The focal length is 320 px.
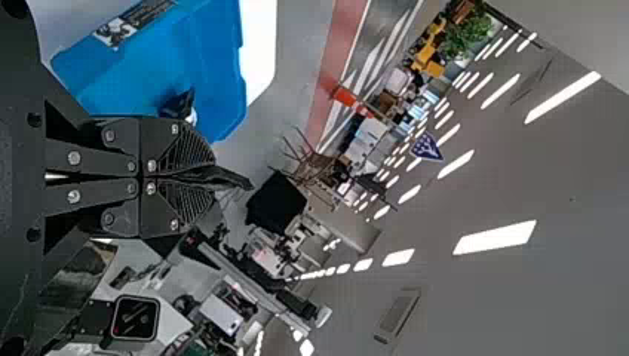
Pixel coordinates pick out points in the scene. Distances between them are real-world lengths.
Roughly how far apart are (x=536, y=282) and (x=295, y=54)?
283.1cm

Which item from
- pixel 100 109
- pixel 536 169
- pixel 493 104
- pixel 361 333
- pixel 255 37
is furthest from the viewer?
pixel 493 104

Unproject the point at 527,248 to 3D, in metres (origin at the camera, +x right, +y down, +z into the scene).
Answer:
(1.937, 0.655, 2.902)

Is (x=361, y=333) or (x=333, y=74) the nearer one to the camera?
(x=333, y=74)

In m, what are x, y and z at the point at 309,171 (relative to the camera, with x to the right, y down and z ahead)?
(-0.091, -0.089, 5.201)

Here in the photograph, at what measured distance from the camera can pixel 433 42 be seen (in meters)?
9.21

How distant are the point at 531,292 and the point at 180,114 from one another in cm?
298.0

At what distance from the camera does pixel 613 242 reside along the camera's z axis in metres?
2.17

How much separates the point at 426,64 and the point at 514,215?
7.09 metres

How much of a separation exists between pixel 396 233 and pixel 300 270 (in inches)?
130.51

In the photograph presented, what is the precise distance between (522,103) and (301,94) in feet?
12.82

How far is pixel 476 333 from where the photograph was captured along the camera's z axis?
277.8 cm

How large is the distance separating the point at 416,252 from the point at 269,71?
4.94 meters

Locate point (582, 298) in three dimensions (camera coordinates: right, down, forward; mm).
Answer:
(1775, 813, 2112)

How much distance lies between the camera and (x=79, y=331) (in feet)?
1.00

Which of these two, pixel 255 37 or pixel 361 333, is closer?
pixel 255 37

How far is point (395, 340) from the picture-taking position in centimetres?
393.8

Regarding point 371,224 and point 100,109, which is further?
point 371,224

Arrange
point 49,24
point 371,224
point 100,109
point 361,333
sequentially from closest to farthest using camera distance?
point 49,24, point 100,109, point 361,333, point 371,224

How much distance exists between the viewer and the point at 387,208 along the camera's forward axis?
8375 mm

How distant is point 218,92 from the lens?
23.45 inches

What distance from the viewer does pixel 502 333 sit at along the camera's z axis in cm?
252.6

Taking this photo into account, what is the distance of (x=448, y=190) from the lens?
5682 mm
